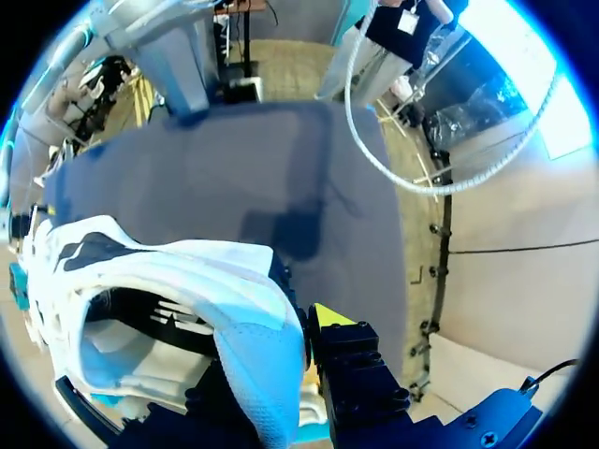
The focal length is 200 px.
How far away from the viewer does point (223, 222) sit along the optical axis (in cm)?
45.9

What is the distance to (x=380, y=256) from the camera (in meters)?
0.50

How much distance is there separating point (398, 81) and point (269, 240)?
2122mm

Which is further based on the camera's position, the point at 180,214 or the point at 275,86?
the point at 275,86

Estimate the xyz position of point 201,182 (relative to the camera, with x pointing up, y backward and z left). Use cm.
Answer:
(12.0, -46.1, 24.9)

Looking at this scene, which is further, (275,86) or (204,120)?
(275,86)

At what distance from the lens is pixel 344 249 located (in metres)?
0.49

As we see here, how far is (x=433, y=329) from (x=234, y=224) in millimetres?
1767

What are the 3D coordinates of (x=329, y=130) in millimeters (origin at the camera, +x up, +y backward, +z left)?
(290, -526, -94)

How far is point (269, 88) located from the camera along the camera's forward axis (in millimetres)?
1333

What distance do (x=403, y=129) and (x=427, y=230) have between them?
37.99 inches

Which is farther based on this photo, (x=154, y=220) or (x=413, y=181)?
(x=413, y=181)

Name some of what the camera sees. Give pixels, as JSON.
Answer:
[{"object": "shoe", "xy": [188, 280]}]

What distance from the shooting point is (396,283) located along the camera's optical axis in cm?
50.3

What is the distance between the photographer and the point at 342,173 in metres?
0.52

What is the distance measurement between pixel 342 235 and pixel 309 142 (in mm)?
269

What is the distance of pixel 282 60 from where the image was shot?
4.616 feet

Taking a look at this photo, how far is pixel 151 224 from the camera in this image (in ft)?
1.41
